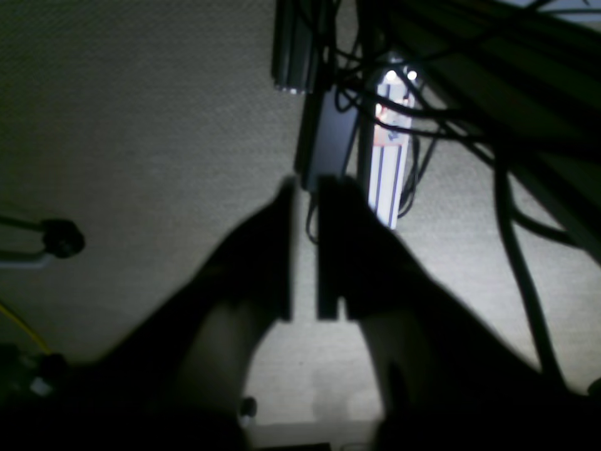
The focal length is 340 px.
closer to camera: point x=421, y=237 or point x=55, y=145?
point x=55, y=145
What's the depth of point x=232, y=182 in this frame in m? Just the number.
0.719
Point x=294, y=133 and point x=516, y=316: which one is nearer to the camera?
point x=294, y=133
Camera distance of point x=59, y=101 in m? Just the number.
0.632
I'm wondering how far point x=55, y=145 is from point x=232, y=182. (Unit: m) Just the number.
0.340
